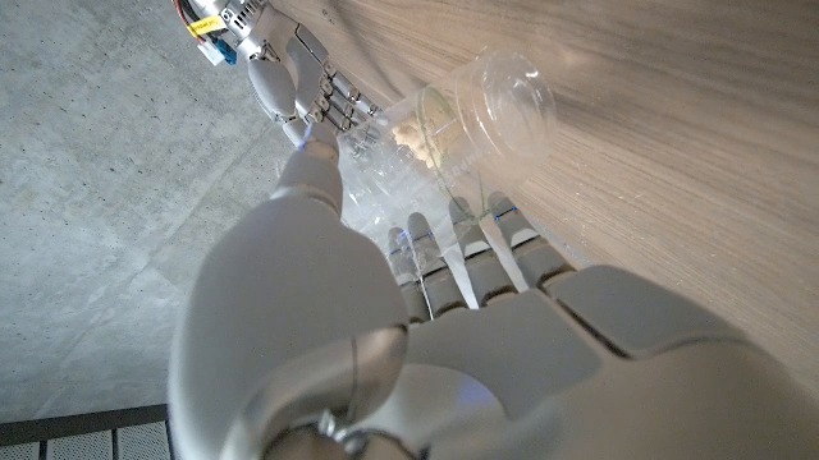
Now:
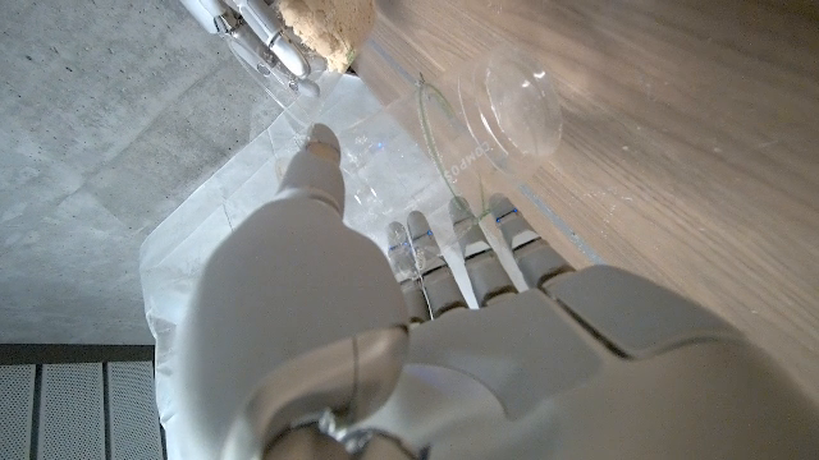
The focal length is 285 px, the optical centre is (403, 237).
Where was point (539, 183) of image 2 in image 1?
[533, 211]
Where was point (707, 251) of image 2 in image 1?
[641, 249]
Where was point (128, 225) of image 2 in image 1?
[183, 290]
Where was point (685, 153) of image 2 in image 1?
[608, 197]
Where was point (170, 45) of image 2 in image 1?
[214, 136]
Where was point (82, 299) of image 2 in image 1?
[147, 363]
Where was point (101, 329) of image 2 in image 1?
[162, 389]
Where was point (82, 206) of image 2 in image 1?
[148, 280]
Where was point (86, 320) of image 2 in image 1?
[150, 382]
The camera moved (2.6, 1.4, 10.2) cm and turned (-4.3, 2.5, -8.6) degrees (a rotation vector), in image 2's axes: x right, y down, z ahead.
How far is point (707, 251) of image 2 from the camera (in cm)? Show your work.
Match in image 1: (641, 249)
Lens distortion: small
Corrected for the turn = (641, 249) rotated by (4.3, -2.5, 8.6) degrees = (617, 261)
Disparity in x = 617 - 707 = -90 px
Pixels from centre = 617 - 403 = 214 px
Depth = (focal length * move right - pixels from centre * move ahead) / disparity = (285 * 2.6 - 214 * 10.2) / (-90) = (741 - 2182.8) / (-90) = -1441.8 / (-90) = 16.0 cm
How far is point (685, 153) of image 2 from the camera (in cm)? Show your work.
Match in image 1: (608, 197)
Lens distortion: small
Corrected for the turn = (608, 197) rotated by (4.3, -2.5, 8.6) degrees = (597, 206)
Disparity in x = 597 - 685 = -88 px
Pixels from centre = 597 - 403 = 194 px
Depth = (focal length * move right - pixels from centre * move ahead) / disparity = (285 * 2.6 - 194 * 10.2) / (-88) = (741 - 1978.8) / (-88) = -1237.8 / (-88) = 14.1 cm
